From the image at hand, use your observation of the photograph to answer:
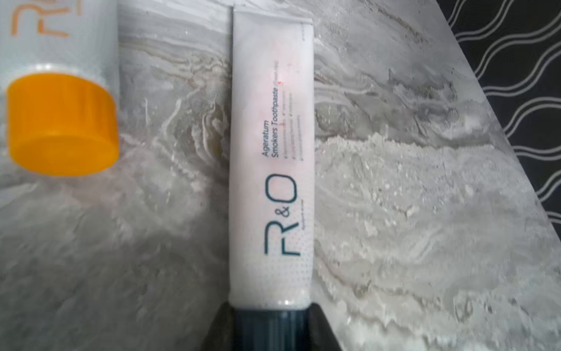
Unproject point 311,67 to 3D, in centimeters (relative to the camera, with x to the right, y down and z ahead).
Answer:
(1.6, -5.2, 13.1)

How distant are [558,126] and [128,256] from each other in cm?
42.3

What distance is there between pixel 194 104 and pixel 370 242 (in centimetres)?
11.8

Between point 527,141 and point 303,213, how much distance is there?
36.2cm

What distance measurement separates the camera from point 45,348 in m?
0.07

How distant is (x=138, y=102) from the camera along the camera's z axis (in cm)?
10.9

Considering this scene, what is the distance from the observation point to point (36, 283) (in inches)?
2.97

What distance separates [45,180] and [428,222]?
0.21 meters

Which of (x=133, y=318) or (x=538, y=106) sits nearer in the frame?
(x=133, y=318)

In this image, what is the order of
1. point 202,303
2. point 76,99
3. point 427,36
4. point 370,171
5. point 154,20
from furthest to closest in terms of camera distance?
point 427,36, point 370,171, point 154,20, point 202,303, point 76,99

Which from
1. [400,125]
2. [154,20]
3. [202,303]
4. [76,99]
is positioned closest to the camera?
[76,99]

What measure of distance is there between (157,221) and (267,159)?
49mm

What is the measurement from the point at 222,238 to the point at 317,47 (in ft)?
0.47

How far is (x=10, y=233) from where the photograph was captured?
76 mm

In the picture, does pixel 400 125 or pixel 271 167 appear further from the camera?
pixel 400 125

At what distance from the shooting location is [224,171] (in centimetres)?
11.7

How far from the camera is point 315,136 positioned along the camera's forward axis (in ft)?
0.49

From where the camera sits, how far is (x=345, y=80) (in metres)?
0.18

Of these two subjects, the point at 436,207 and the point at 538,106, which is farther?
the point at 538,106

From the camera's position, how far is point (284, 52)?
0.422 feet

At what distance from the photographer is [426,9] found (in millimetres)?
300

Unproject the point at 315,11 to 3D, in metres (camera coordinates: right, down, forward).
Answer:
(0.026, -0.117, 0.194)

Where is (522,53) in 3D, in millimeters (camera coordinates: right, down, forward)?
(287, -134, 304)
